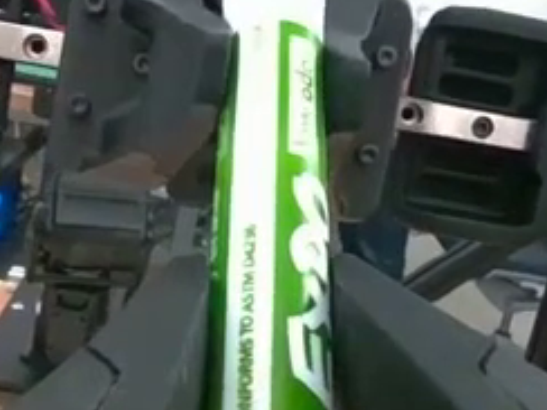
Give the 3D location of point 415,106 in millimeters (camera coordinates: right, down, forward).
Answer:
(40, -28, 209)

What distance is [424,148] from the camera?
0.706 ft

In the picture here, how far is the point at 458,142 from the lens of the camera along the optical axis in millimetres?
212

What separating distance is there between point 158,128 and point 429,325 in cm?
7.0

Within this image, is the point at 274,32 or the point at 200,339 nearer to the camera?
the point at 200,339

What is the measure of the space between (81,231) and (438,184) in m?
0.309

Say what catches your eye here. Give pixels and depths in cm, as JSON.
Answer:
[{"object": "marker", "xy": [265, 205], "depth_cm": 10.1}]

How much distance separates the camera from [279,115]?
109 mm

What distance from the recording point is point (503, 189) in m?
0.218

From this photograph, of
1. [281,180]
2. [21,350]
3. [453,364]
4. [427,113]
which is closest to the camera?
[453,364]

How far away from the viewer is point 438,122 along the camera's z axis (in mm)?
209

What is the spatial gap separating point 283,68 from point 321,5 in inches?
0.79

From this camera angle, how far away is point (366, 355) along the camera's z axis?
87 millimetres

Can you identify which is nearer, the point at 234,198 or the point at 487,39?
the point at 234,198

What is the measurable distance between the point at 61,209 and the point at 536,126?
337mm

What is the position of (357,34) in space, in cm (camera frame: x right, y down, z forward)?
(1.9, -3.9, 16.7)

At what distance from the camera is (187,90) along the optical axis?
0.397 ft

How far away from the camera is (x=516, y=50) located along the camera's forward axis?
8.31 inches
